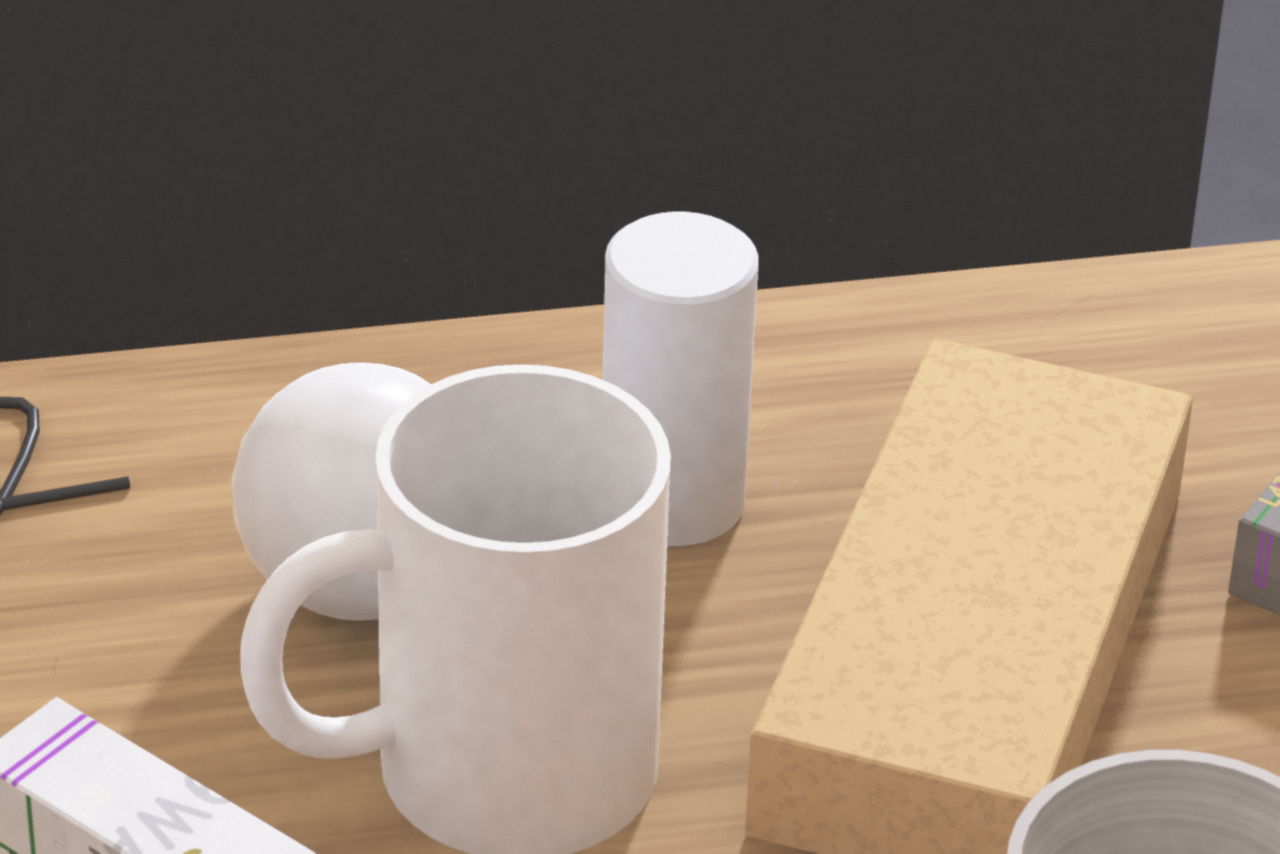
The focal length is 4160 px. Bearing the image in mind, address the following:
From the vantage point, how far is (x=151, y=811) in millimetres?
936

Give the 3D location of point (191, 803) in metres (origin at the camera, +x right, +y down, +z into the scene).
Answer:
(-0.101, 0.085, 0.939)

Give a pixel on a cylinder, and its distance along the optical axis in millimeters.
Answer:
(687, 356), 1076 millimeters

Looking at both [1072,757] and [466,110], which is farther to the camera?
[466,110]

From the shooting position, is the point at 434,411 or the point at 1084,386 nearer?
the point at 434,411

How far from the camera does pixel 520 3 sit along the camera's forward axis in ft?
5.071

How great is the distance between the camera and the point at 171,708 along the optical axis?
106.4cm

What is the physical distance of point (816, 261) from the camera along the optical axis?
1649mm

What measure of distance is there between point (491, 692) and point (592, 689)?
0.024 metres

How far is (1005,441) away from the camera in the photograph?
110.0 centimetres

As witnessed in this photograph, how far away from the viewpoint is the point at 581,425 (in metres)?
1.020

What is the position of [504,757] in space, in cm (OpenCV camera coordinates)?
(-3.3, 8.0, 100.3)

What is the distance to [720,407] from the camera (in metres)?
1.091

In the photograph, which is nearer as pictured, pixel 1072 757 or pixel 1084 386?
pixel 1072 757

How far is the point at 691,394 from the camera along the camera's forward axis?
108.4 cm

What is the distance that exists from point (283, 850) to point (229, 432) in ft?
0.802

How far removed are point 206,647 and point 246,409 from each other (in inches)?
3.90

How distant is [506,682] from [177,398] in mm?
211
